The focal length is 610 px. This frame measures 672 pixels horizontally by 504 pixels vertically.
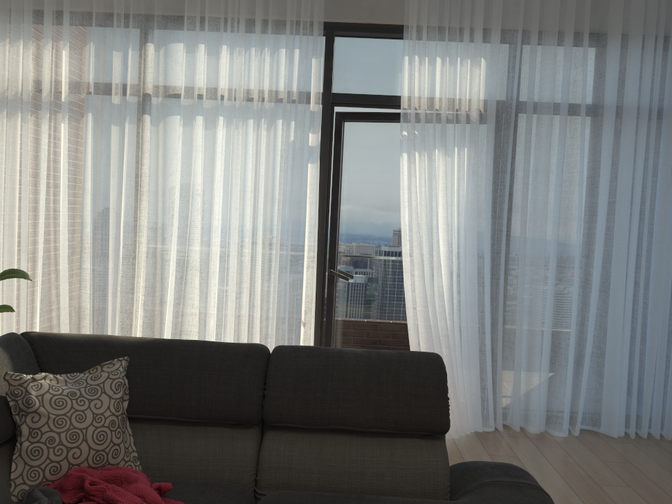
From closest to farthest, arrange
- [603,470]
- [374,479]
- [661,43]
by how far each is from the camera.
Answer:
[374,479]
[603,470]
[661,43]

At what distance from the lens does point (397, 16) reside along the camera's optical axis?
3818mm

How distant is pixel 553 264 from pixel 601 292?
39 cm

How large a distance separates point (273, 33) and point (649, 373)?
3055mm

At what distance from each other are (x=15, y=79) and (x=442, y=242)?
2.75 meters

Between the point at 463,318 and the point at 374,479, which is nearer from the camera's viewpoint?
the point at 374,479

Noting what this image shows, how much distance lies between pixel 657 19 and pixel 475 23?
43.8 inches

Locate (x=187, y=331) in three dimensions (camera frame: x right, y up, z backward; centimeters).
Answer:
(-94, -50, -388)

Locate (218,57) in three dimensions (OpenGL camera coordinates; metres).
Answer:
(-0.71, 1.17, -3.68)

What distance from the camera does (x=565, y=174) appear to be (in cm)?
377

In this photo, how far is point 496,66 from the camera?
11.9 ft

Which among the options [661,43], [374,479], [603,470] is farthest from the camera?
[661,43]

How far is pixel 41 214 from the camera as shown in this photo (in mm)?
3720

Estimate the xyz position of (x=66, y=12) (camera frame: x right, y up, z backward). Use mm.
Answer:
(-1605, 1426, -3636)

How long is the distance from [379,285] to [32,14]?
274 cm

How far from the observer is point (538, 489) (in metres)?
2.03

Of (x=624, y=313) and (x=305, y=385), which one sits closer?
(x=305, y=385)

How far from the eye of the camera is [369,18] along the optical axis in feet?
12.5

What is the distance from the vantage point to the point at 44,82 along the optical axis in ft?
12.0

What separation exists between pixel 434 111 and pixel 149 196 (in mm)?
1789

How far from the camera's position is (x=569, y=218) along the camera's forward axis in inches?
146

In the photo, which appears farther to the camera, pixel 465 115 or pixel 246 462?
pixel 465 115

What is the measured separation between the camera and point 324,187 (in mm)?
3936
